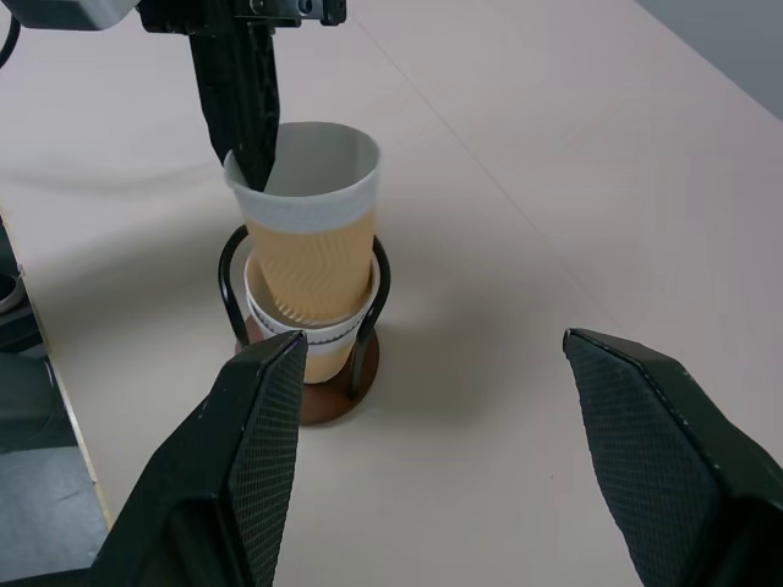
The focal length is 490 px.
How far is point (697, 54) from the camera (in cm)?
62.5
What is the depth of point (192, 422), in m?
0.068
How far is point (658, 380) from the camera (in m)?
0.074
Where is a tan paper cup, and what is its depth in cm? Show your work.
Position in the image: (311, 223)
Endpoints: (246, 223), (373, 223)
Size in the image = 373 - 246 = 127 px
Real size ~ 5.7 cm
Depth = focal length * real size / size in the image = 490 * 5.7 / 127 = 22.0 cm
